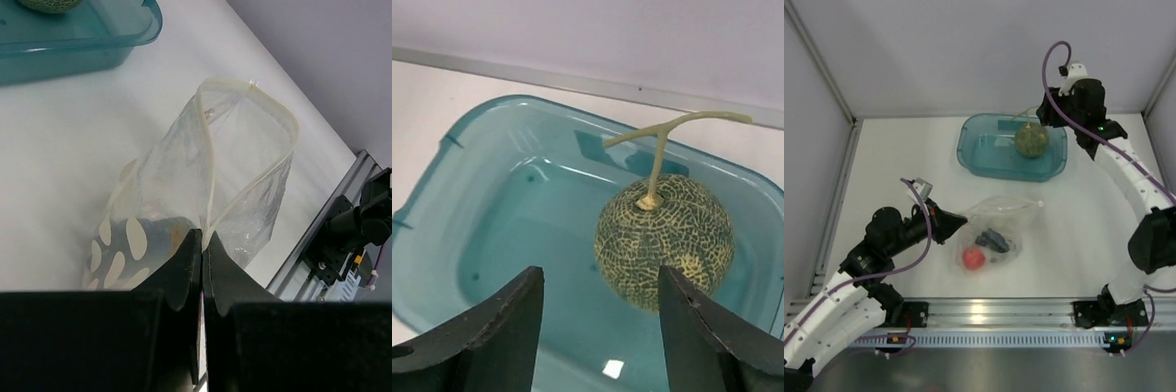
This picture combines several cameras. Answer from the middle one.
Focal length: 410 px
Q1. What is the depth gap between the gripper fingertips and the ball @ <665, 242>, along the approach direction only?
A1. ~9.1 cm

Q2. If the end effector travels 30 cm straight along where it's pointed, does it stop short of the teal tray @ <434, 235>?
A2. no

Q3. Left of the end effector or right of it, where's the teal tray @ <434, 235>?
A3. left

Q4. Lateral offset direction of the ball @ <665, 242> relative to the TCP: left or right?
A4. right

